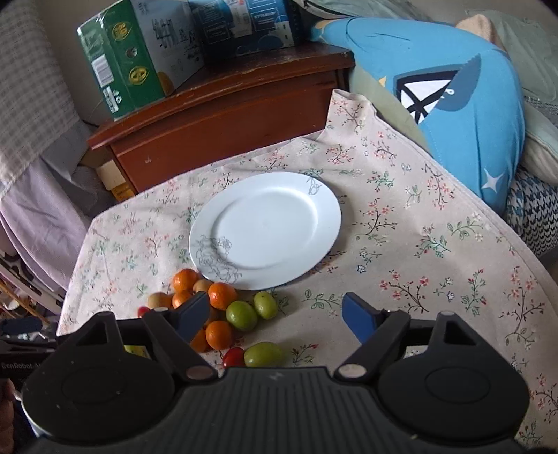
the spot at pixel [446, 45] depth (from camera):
15.0 cm
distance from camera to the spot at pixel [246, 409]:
4.4 cm
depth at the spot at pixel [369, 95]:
34.5 cm
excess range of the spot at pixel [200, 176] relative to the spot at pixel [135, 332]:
38.4 cm
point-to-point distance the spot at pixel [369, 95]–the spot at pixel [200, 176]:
32.8 cm
